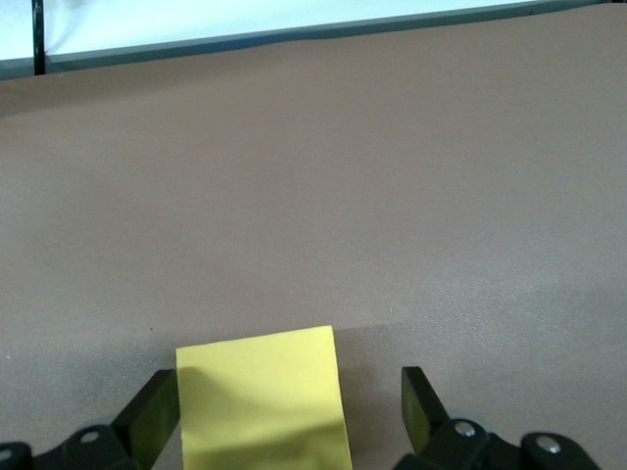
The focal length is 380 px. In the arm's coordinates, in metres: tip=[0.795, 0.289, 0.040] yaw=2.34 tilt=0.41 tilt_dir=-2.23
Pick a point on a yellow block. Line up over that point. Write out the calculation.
Yellow block: pixel (260, 397)
Spot straight below the gripper: (290, 374)
Error right in the image ~ -0.010 m
Error up in the image ~ -0.007 m
Image right, in the arm's axes = (cos(yaw), sin(yaw)) = (cos(2.34), sin(2.34)) = (-0.696, 0.718)
Image up, in the arm's axes = (-sin(yaw), cos(yaw)) = (-0.718, -0.696)
Move = error right * image right + error up * image up = -0.010 * (-0.696, 0.718) + (-0.007) * (-0.718, -0.696) = (0.012, -0.002) m
New position = tip + move = (0.795, 0.289) + (0.012, -0.002) = (0.807, 0.287) m
Distance to move = sqrt(0.012**2 + (-0.002)**2) = 0.012 m
Lined up already (within 0.02 m)? 0.012 < 0.02, so yes
